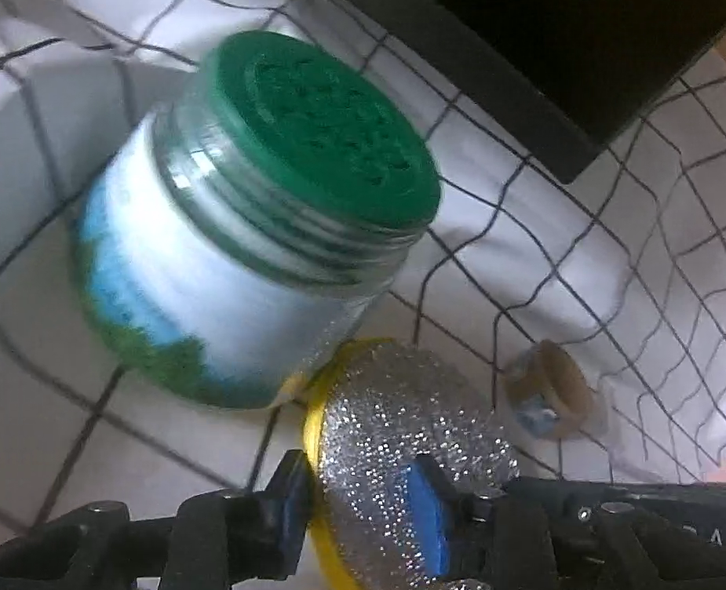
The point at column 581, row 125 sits 18.6 cm from the camera.
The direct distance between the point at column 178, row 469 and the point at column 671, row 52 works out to 19.8 cm.
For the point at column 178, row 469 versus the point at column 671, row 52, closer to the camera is the point at column 178, row 469.
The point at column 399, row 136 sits 14.3 cm from the camera.
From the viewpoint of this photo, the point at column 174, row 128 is 11.4 cm away.
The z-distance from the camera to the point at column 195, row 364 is 13.0 cm.
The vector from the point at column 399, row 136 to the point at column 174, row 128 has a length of 5.6 cm.
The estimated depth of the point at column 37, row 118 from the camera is 12.8 cm.
